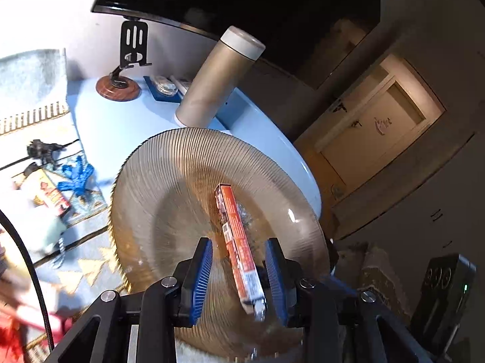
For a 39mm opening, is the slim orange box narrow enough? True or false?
True.
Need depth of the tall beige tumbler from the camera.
293mm.
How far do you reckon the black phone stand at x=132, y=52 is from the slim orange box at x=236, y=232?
342mm.
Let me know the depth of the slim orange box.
250mm.
